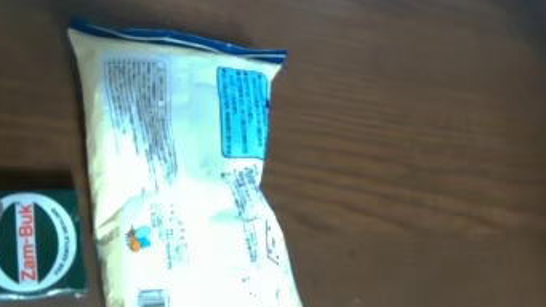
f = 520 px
What's the depth of the surface at (32, 107) in this frame?
A: 0.32 m B: 0.61 m
Answer: A
What's the depth of the surface at (119, 251) in this frame?
A: 0.41 m B: 0.30 m
Answer: B
What's the depth of the surface at (306, 298) in this frame?
A: 1.86 m B: 1.09 m C: 0.64 m D: 0.37 m
Answer: D
